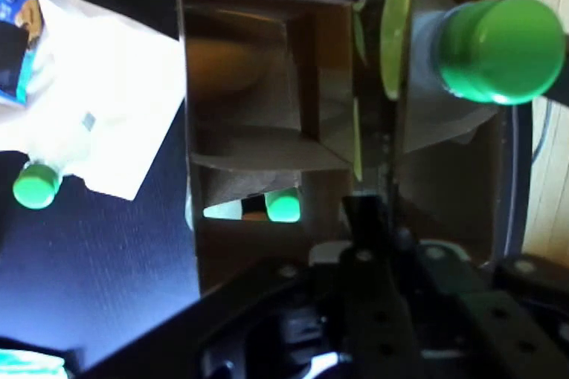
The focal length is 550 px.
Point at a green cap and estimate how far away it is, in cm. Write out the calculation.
Pixel: (36, 186)
Opposite edges: (25, 206), (47, 167)
Size in the image = sqrt((47 - 25)^2 + (206 - 167)^2) = 45 px
Physical size ≈ 2.9 cm
Distance = focal length * physical size / size in the image = 550 * 2.9 / 45 = 35.4 cm
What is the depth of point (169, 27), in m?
0.480
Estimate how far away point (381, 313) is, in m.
0.098
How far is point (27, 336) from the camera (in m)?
0.626
